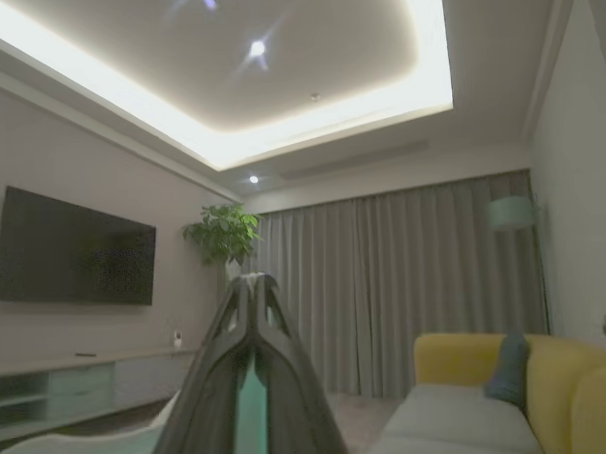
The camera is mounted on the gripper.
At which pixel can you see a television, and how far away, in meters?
(74, 247), 2.2 m
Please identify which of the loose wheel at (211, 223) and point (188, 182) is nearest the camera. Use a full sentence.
I don't see any loose wheel in this image.
